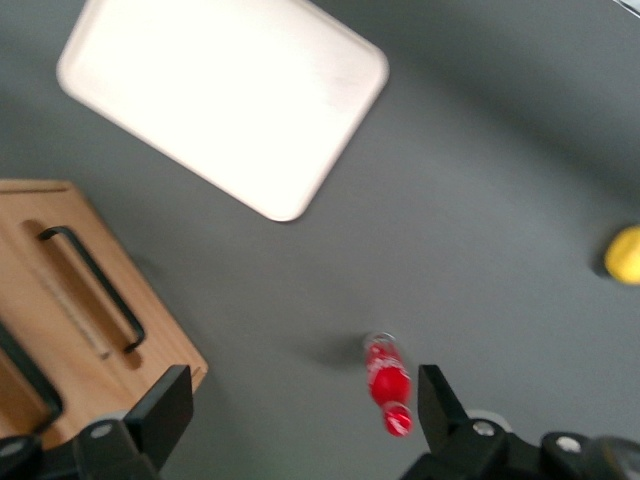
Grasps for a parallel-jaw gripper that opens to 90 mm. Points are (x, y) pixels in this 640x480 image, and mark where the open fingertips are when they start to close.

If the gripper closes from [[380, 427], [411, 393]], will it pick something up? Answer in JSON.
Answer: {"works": true}

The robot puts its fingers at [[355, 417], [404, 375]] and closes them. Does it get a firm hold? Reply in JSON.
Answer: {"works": false, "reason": "slips"}

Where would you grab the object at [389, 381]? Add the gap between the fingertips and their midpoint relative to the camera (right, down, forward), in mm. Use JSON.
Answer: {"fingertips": [[366, 405], [420, 398]], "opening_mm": 61, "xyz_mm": [77, 181, 429]}

